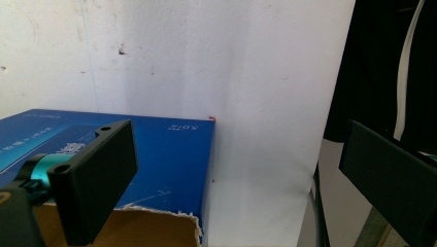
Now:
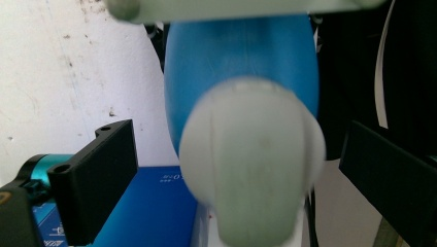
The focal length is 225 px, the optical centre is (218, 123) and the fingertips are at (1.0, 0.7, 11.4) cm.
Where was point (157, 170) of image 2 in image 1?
[164, 120]
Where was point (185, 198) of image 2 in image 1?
[196, 144]
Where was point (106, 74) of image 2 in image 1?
[121, 4]
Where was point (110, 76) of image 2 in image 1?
[126, 7]
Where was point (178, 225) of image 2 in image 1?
[191, 166]
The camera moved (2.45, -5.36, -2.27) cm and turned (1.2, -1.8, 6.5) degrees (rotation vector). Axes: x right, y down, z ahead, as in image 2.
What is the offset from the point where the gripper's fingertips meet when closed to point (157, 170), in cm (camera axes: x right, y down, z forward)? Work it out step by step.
Same point in image 1: (164, 120)
Lens distortion: small
Corrected for the turn = (164, 120) rotated by (-1.2, 1.8, -6.5) degrees = (172, 130)
Parallax in y = 130 - 170 = -40 px
Pixels from centre = 130 - 123 = 7 px
Depth = (focal length * move down - pixels from centre * move ahead) / parallax = (225 * (-5.36) - 7 * (-2.27)) / (-40) = (-1206 - (-15.89)) / (-40) = -1190.11 / (-40) = 29.8 cm
Right of the camera = (x - centre x) * depth / focal length = (157 - 218) * 29.8 / 225 = -8.1 cm
Down from the camera = (y - centre y) * depth / focal length = (170 - 123) * 29.8 / 225 = 6.2 cm
Offset = (right, down, depth) - fingertips = (-8.1, 6.2, 29.8) - (1.0, 0.7, 11.4) = (-9.1, 5.5, 18.4) cm
Would closing now pinch that exact spot? no
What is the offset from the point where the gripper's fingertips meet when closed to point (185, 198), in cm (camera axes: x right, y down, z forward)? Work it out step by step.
Same point in image 1: (196, 144)
Lens distortion: small
Corrected for the turn = (196, 144) rotated by (-1.2, 1.8, -6.5) degrees = (206, 151)
Parallax in y = 151 - 198 = -47 px
Pixels from centre = 151 - 123 = 28 px
Depth = (focal length * move down - pixels from centre * move ahead) / parallax = (225 * (-5.36) - 28 * (-2.27)) / (-47) = (-1206 - (-63.56)) / (-47) = -1142.44 / (-47) = 24.3 cm
Right of the camera = (x - centre x) * depth / focal length = (185 - 218) * 24.3 / 225 = -3.6 cm
Down from the camera = (y - centre y) * depth / focal length = (198 - 123) * 24.3 / 225 = 8.1 cm
Offset = (right, down, depth) - fingertips = (-3.6, 8.1, 24.3) - (1.0, 0.7, 11.4) = (-4.6, 7.4, 12.9) cm
Would closing now pinch that exact spot? no
